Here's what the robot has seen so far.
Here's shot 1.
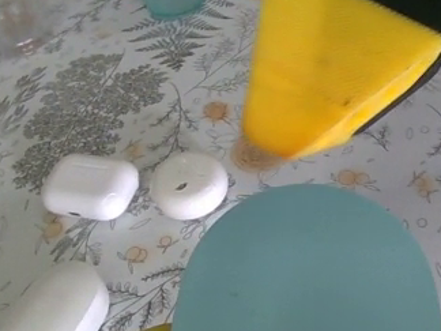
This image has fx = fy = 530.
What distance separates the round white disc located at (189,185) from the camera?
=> 326 mm
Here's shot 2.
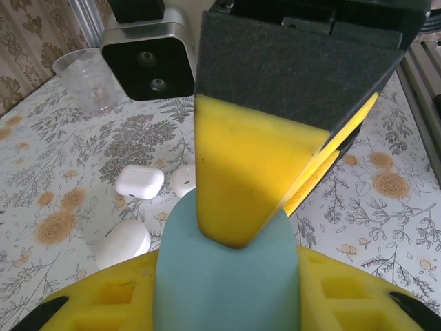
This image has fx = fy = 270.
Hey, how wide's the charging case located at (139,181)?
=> 57 mm
